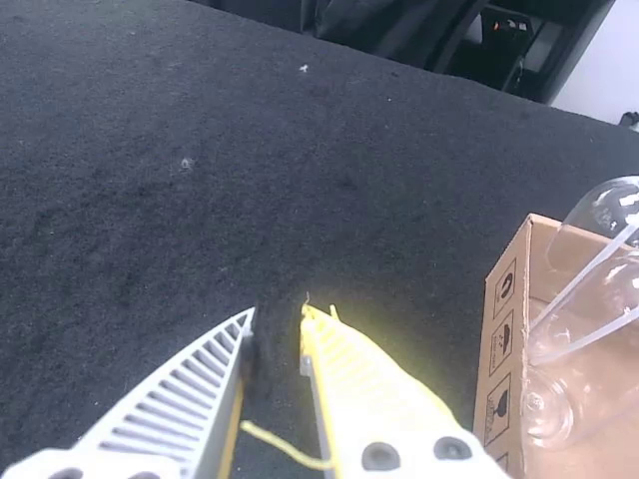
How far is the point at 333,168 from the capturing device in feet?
0.951

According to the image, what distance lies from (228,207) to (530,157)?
21.9 cm

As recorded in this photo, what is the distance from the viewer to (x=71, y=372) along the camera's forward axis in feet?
0.620

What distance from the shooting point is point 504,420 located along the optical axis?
0.169m

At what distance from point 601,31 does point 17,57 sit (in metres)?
1.432

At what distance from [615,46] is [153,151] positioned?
141.1 centimetres

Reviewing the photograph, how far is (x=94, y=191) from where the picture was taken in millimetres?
251

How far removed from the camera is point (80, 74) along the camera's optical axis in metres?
0.315

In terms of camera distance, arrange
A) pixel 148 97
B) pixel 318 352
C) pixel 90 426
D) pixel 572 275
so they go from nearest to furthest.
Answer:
pixel 318 352 → pixel 90 426 → pixel 572 275 → pixel 148 97

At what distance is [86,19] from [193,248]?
0.246m

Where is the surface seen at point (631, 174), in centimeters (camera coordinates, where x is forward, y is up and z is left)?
(33.0, 4.3, -23.5)

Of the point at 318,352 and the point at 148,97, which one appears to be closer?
the point at 318,352

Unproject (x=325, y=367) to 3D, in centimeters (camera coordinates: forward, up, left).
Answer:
(10.4, -3.1, -0.4)

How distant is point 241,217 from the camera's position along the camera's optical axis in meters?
0.254

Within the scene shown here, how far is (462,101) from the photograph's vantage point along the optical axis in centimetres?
35.9

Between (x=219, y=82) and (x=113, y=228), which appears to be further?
(x=219, y=82)

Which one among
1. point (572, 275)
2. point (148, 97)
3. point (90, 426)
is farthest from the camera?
point (148, 97)

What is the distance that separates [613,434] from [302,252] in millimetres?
169

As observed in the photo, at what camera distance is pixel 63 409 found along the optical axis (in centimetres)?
18.0

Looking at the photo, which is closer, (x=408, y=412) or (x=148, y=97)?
(x=408, y=412)

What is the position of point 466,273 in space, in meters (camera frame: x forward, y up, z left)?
(0.251, -0.022, -0.088)

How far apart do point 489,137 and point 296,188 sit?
0.158 metres

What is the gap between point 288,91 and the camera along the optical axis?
33.6cm
